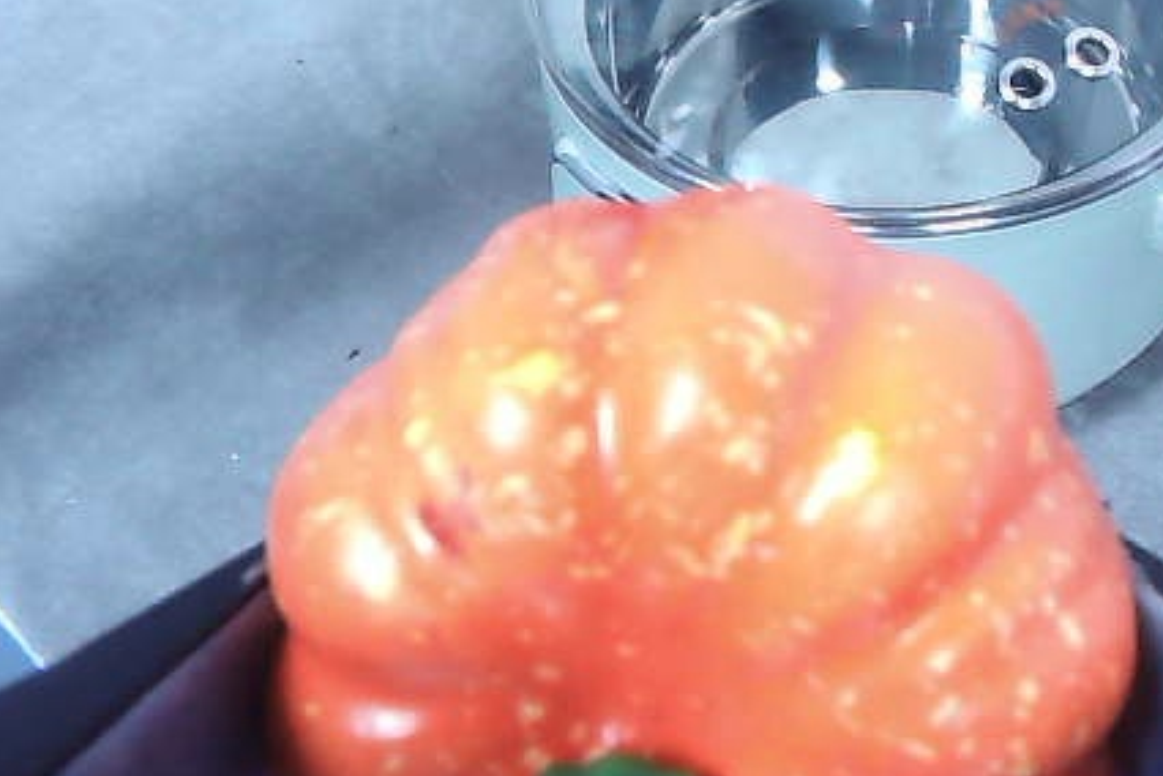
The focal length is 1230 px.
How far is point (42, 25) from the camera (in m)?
0.63
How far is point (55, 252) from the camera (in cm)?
54.1
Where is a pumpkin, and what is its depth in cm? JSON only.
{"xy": [705, 599], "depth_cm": 8.4}
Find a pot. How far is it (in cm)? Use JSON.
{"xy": [1046, 282], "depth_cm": 35.9}
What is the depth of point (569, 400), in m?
0.09
